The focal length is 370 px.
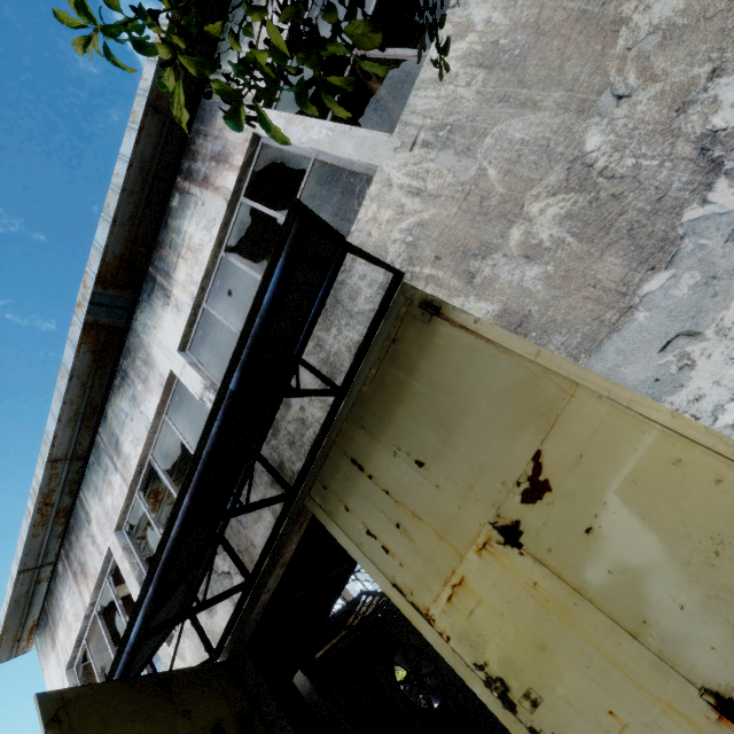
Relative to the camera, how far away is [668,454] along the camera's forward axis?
8.36ft

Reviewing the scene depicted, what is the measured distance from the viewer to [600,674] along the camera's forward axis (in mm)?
2688

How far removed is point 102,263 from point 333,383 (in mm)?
5553

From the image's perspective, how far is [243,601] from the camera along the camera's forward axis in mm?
4914

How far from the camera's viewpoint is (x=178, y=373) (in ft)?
20.7

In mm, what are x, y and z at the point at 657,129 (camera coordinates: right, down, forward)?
(2152, -1762, 2717)

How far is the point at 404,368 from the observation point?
149 inches

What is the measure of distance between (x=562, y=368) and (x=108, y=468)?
28.5 feet

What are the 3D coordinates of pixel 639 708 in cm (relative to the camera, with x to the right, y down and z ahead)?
(189, 237, 255)

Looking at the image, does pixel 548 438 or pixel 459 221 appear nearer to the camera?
pixel 548 438

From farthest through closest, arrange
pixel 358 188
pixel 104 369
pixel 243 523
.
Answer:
1. pixel 358 188
2. pixel 104 369
3. pixel 243 523

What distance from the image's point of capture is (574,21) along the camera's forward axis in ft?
10.1

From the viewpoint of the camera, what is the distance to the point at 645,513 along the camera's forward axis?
2.60 metres

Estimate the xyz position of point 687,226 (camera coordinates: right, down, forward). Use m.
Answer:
(2.26, -0.99, 2.58)

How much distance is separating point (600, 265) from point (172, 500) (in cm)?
1193

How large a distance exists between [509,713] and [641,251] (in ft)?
12.5

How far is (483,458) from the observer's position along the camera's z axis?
3.26 m

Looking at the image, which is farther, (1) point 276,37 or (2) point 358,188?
(2) point 358,188

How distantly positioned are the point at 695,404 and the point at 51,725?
5224 mm

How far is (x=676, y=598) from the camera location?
8.13ft

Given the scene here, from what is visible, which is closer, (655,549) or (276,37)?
(276,37)

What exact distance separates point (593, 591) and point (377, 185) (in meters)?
4.28

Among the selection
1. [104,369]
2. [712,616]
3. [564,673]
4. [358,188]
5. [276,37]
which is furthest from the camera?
[358,188]
